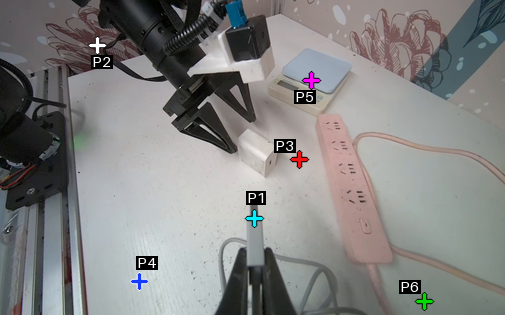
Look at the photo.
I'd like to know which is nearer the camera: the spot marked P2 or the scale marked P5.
Looks like the scale marked P5.
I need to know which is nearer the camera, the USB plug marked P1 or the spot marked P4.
That would be the USB plug marked P1.
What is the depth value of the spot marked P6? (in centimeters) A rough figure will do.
20 centimetres or so.
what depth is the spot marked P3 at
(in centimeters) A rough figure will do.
Roughly 31 centimetres.
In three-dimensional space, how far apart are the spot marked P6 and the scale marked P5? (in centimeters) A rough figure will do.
roughly 37 centimetres
